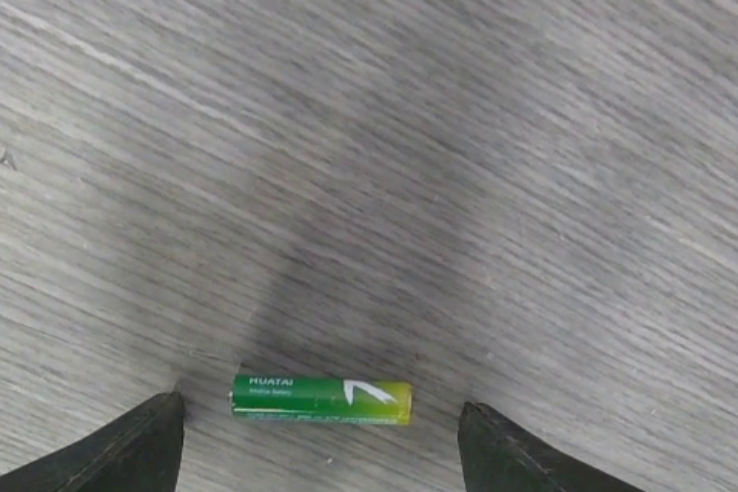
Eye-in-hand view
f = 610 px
> For alignment with the green battery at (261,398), would you move the gripper left or right?
left
> Could you estimate how far the green battery is from the camera? [cm] Just the number.
14.3
